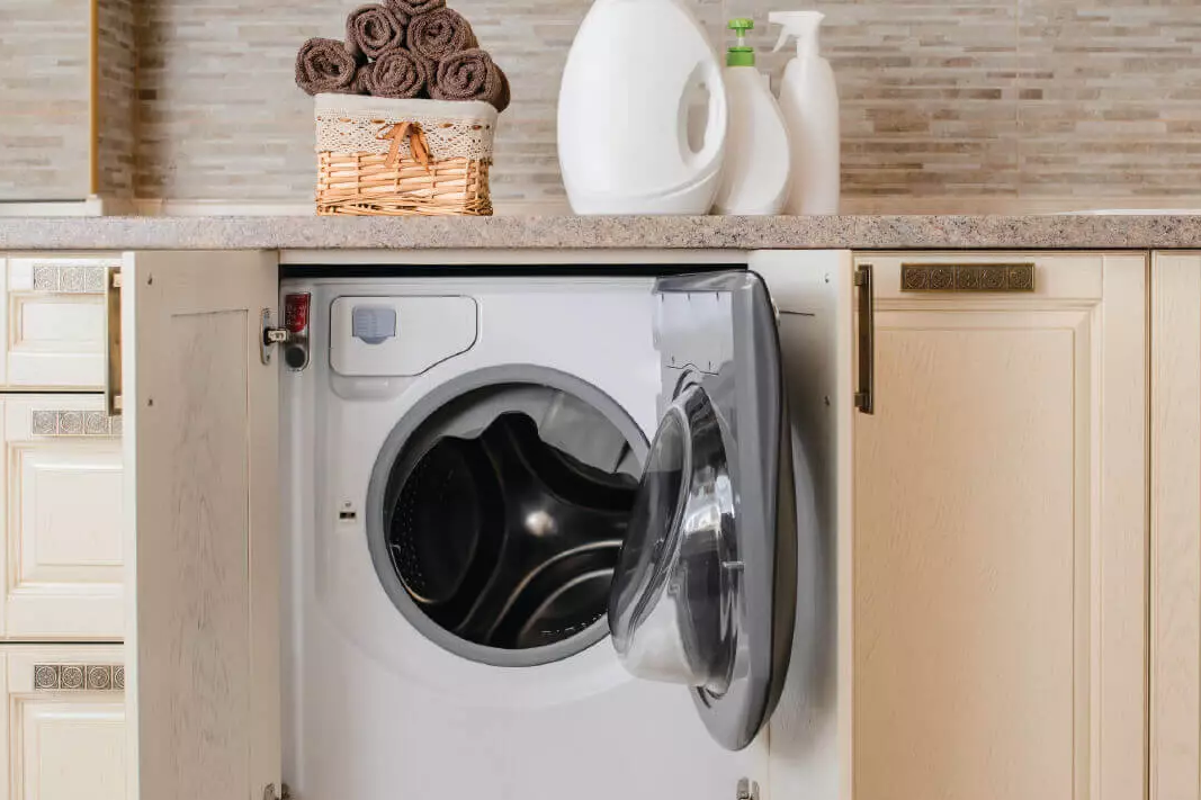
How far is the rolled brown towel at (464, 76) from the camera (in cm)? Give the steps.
Edge pixels: (428, 86), (509, 86)
Physical size ≈ 9.6 cm
Size in the image = 509 − 428 = 81 px
Focal length ≈ 1530 px
Distance from the camera = focal length × physical size / size in the image = 1530 × 9.6 / 81 = 181.3 cm
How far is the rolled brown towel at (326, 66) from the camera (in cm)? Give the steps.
Edge pixels: (295, 66), (358, 66)
Physical size ≈ 7.3 cm
Size in the image = 358 − 295 = 63 px
Distance from the camera = focal length × physical size / size in the image = 1530 × 7.3 / 63 = 177.3 cm
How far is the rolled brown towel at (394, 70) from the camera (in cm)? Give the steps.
Edge pixels: (362, 73), (425, 73)
Physical size ≈ 7.4 cm
Size in the image = 425 − 362 = 63 px
Distance from the camera = focal length × physical size / size in the image = 1530 × 7.4 / 63 = 179.7 cm
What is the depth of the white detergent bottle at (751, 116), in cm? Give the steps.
Edge pixels: (752, 19), (739, 215)
Physical size ≈ 24.6 cm
Size in the image = √((752 − 739)² + (215 − 19)²) = 196 px
Distance from the camera = focal length × physical size / size in the image = 1530 × 24.6 / 196 = 192.0 cm
